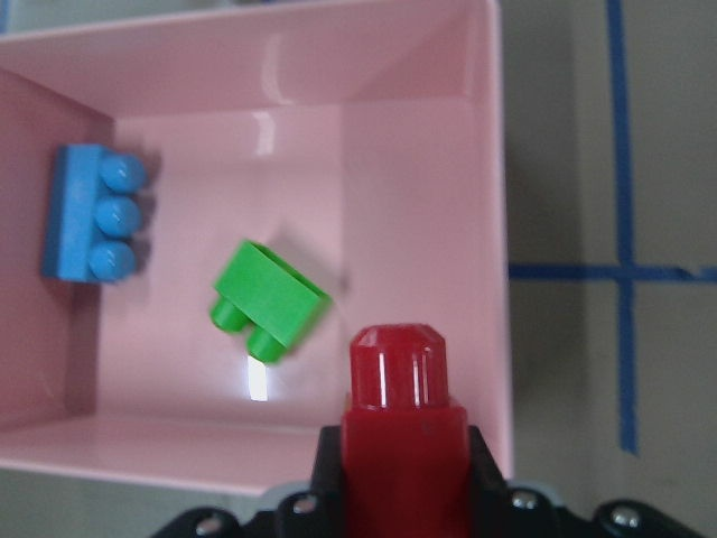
Need to know how long the block located at 93,219 is before moving on. No need to be exact. -> Estimated 0.09 meters.
Need depth of the block located at 93,219 from the camera. No need to be exact. -> 0.34 meters from the camera.
